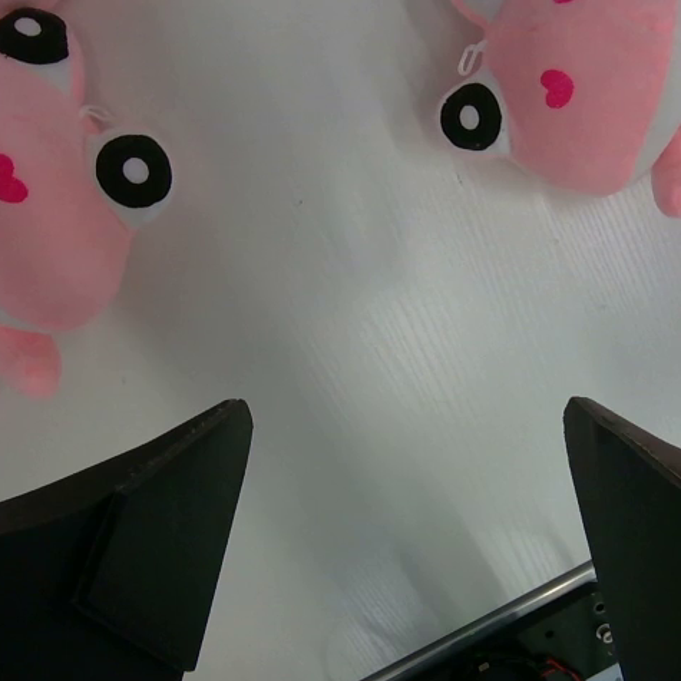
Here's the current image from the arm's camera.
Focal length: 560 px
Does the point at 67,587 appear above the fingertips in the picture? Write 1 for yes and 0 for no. 0.
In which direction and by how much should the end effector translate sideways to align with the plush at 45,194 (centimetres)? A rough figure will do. I'd say 13 cm to the left.
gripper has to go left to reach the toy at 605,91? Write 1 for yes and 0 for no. 0
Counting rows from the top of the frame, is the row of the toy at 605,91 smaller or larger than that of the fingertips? The row number is smaller for the toy at 605,91.
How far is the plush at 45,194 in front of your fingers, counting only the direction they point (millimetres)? Still 91 mm.
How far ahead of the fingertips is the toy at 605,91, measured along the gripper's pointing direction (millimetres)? Roughly 141 mm ahead of the tips.
